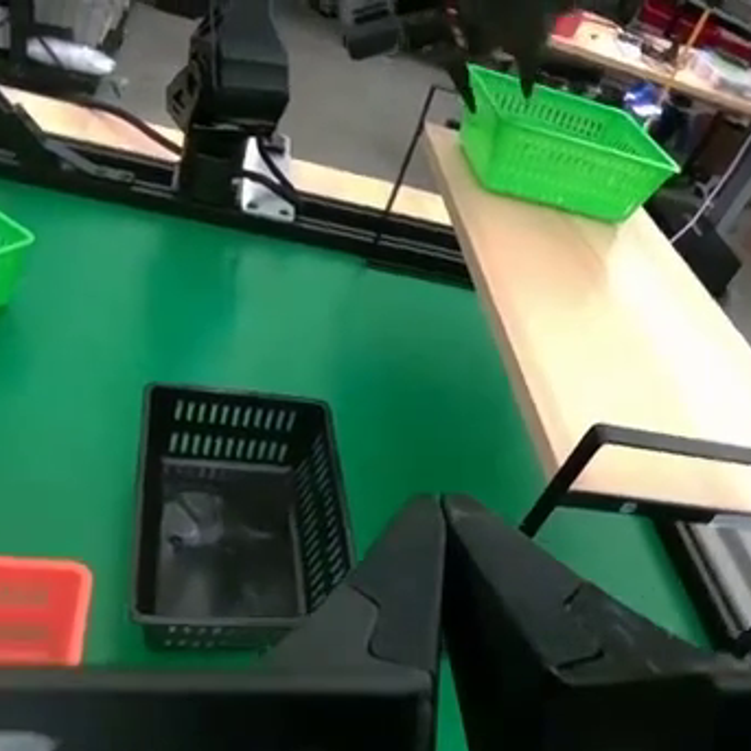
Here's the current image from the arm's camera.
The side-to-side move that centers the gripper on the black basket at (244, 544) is 82 mm to the left.
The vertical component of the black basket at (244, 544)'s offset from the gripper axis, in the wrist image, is 162 mm down.
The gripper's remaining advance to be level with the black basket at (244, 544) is 254 mm.
